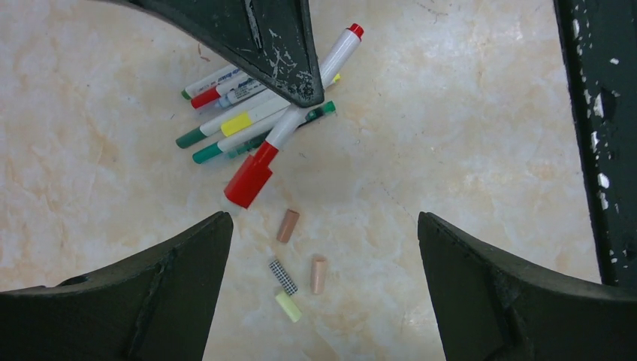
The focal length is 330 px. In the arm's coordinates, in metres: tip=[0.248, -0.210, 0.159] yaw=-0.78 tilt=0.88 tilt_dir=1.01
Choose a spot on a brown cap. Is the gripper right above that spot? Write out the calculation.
Brown cap: pixel (291, 218)
Going straight down, the gripper lands at: (365, 198)
Offset right in the picture: about -0.067 m
Offset up in the picture: about -0.019 m
Picture right, in the arm's axes = (cos(yaw), sin(yaw)) = (cos(-0.78), sin(-0.78)) = (0.711, -0.703)
Picture up, in the arm's axes = (-sin(yaw), cos(yaw)) = (0.703, 0.711)
Move = offset right * picture right + offset up * picture up = -0.067 * (0.711, -0.703) + (-0.019) * (0.703, 0.711) = (-0.061, 0.034) m
New position = tip + move = (0.248, -0.210) + (-0.061, 0.034) = (0.187, -0.176) m
Length of the move = sqrt((-0.061)^2 + 0.034^2) = 0.070 m
Lined up (within 0.02 m)? 0.070 >= 0.02, so no
